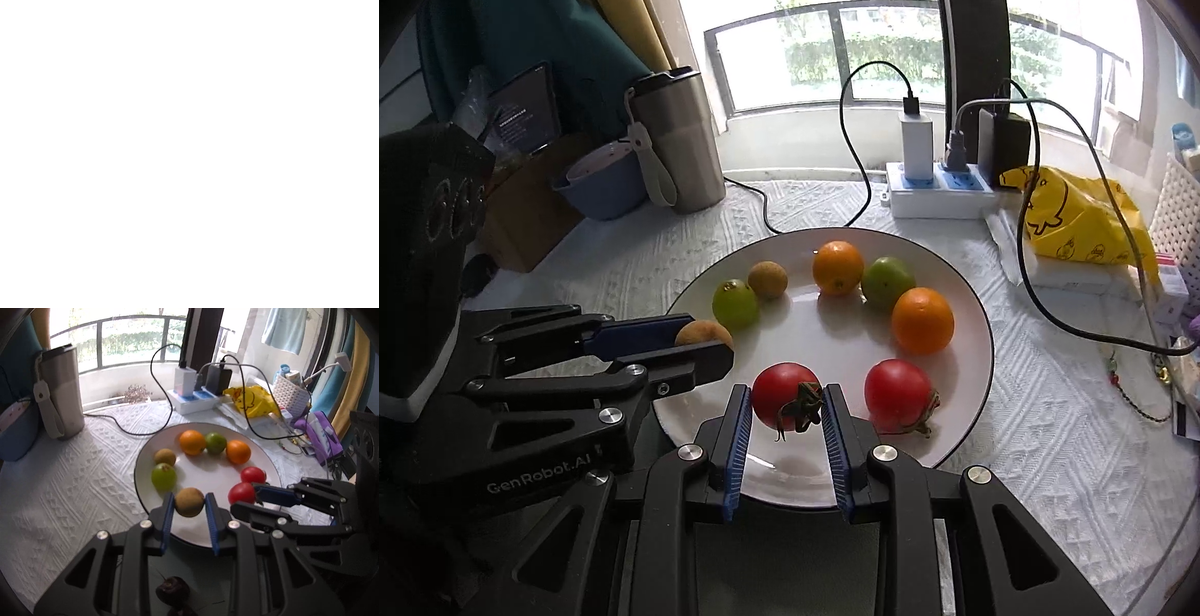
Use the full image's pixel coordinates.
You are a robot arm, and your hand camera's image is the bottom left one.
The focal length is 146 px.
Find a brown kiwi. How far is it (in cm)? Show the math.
Pixel: (189, 501)
Endpoints: (188, 487), (190, 517)
Size in the image = sqrt((190 - 188)**2 + (517 - 487)**2) = 30 px
Physical size ~ 2.5 cm
Distance from the camera = focal length * physical size / size in the image = 146 * 2.5 / 30 = 12.2 cm
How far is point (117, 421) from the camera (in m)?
0.24
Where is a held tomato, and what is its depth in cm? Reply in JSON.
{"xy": [242, 496], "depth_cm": 12.1}
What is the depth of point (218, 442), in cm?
19.6
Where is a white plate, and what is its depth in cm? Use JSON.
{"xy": [268, 461], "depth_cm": 18.4}
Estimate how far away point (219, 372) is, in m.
0.26
